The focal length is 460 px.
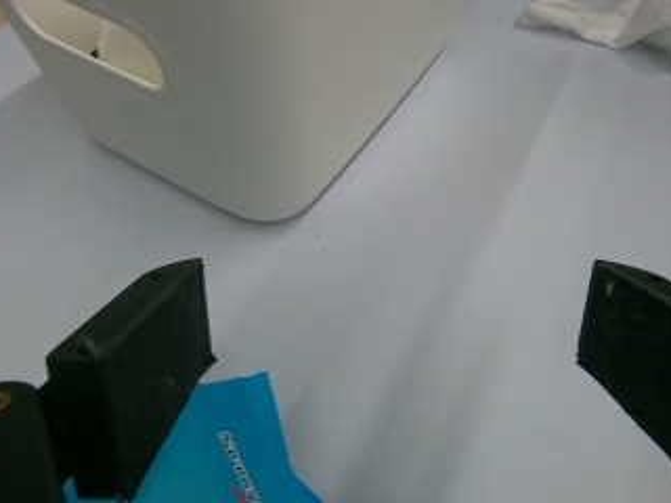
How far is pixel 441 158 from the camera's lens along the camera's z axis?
28.3 centimetres

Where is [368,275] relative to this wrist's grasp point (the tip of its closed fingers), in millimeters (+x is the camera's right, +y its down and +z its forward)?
(3, 5, 125)

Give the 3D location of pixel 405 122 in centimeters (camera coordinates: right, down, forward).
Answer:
(4.7, -8.6, 30.0)

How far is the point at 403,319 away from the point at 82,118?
20.9cm

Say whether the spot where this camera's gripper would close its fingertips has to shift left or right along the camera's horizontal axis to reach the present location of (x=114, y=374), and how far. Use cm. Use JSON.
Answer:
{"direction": "left", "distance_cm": 4.6}

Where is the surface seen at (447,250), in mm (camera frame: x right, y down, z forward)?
(61, -1, 246)

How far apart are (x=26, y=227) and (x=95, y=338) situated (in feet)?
0.765

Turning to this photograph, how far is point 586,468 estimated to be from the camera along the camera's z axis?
7.33 inches

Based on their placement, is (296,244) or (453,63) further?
(453,63)

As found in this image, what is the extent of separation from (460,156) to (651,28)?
19.8 cm

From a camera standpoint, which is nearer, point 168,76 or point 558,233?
point 168,76

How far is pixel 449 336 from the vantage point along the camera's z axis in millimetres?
219

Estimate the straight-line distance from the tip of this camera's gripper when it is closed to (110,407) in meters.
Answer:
0.068

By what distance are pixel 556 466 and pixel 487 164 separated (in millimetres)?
172

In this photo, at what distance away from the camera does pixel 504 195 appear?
0.873ft

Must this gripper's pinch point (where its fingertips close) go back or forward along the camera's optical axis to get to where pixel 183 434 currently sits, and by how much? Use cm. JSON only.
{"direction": "forward", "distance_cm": 3.6}

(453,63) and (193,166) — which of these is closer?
(193,166)

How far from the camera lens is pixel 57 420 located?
65mm

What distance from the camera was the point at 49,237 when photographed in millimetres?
252

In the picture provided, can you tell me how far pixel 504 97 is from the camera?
314 millimetres

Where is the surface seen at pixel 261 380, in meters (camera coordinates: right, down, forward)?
(-0.029, 0.050, 0.178)

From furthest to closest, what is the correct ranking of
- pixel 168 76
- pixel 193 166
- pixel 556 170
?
pixel 556 170 → pixel 193 166 → pixel 168 76

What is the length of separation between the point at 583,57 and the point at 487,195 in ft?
0.559

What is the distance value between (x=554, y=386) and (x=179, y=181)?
218 millimetres

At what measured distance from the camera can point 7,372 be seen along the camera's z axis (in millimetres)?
212

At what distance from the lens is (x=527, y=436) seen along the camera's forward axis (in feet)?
0.635

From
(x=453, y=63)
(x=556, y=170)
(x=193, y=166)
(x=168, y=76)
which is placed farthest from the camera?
(x=453, y=63)
